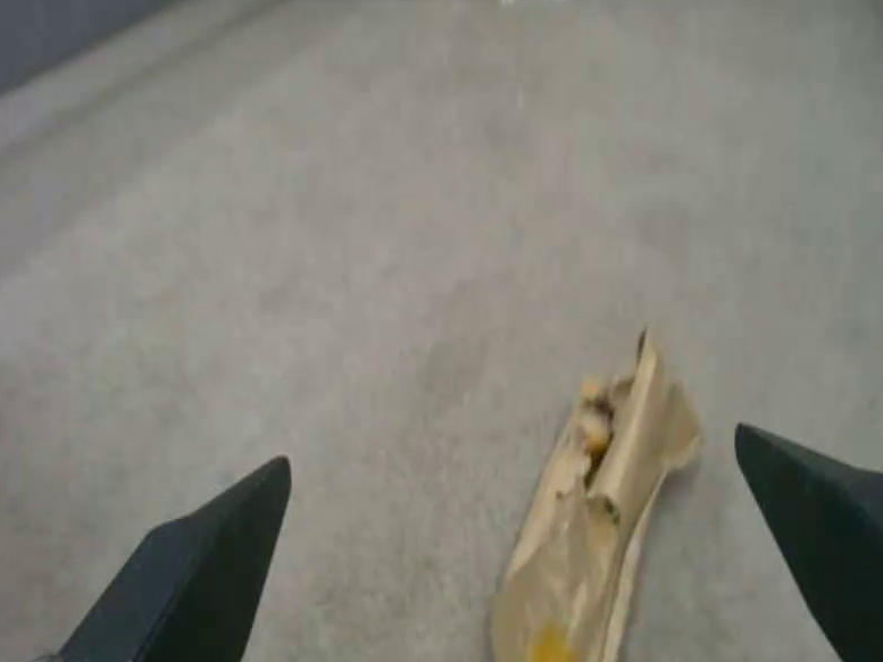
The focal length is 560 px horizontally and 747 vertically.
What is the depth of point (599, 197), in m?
0.556
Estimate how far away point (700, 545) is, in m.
0.321
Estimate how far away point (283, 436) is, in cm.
37.2
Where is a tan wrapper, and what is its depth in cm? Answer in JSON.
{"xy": [590, 560], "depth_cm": 25.1}
